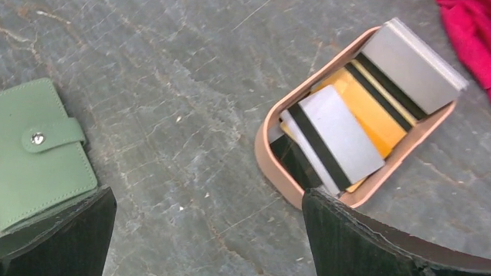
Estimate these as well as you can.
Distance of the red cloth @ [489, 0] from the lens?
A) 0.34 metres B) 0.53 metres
A

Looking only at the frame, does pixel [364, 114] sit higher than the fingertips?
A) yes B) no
A

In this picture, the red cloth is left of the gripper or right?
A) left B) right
B

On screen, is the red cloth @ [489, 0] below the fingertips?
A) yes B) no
B

